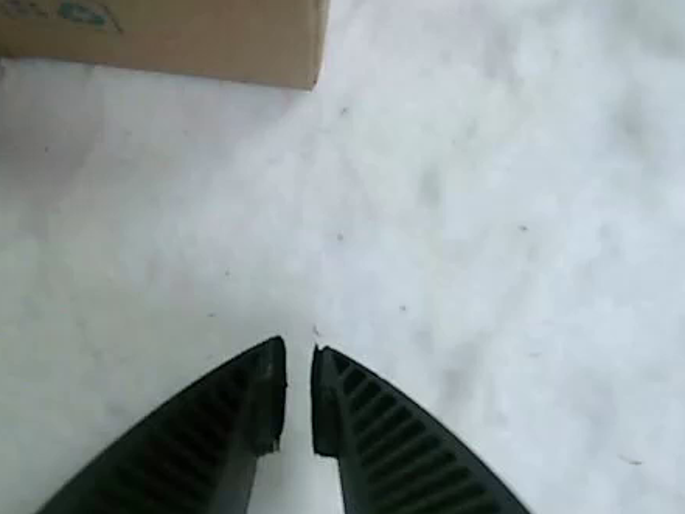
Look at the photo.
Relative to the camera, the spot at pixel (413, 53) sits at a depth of 15.0 centimetres.
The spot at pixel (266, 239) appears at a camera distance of 14.2 centimetres.
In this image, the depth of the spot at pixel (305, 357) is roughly 14.1 centimetres.
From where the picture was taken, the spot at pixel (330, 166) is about 14.4 centimetres away.
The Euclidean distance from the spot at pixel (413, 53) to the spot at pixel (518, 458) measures 8.5 centimetres.
